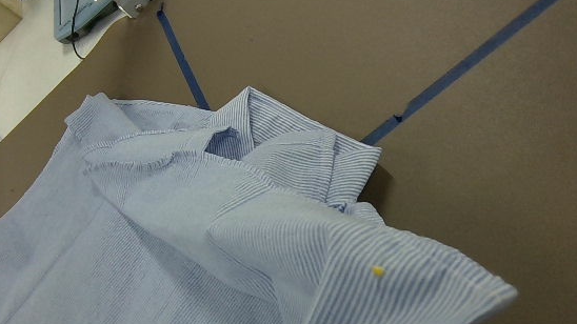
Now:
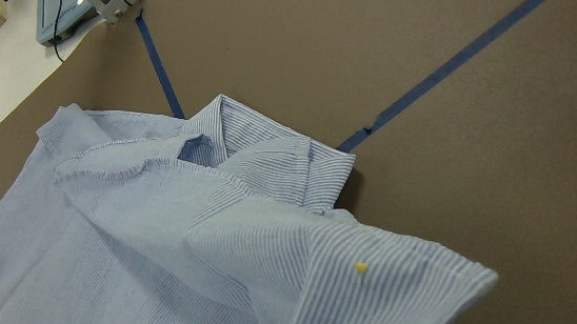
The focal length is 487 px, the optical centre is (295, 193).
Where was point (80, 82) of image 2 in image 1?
[103, 77]
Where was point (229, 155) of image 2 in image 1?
[254, 146]
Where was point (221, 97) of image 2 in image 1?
[249, 89]
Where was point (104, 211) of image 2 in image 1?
[134, 203]
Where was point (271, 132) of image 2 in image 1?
[298, 125]
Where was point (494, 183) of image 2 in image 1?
[531, 168]
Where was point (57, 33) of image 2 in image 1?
[74, 29]
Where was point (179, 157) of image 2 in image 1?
[206, 149]
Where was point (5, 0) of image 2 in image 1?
out of view
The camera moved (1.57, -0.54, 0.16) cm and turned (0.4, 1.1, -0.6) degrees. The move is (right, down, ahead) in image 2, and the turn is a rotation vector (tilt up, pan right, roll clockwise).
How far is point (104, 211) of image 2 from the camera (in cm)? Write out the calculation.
Match in image 1: (134, 203)
Lens distortion: small
Without the rotation = (134, 203) rotated by (-0.4, -1.1, 0.6) degrees = (123, 205)
Parallax in x = 123 - 104 = 19 px
Pixels from centre = 123 - 295 = -172 px
Depth = (focal length * move right - pixels from centre * move ahead) / parallax = (487 * 1.57 - (-172) * 0.16) / 19 = (764.59 - (-27.52)) / 19 = 792.11 / 19 = 41.7 cm
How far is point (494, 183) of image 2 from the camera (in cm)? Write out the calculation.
Match in image 1: (531, 168)
Lens distortion: small
Without the rotation = (531, 168) rotated by (-0.4, -1.1, 0.6) degrees = (520, 174)
Parallax in x = 520 - 494 = 26 px
Pixels from centre = 520 - 295 = 225 px
Depth = (focal length * move right - pixels from centre * move ahead) / parallax = (487 * 1.57 - 225 * 0.16) / 26 = (764.59 - 36) / 26 = 728.59 / 26 = 28.0 cm
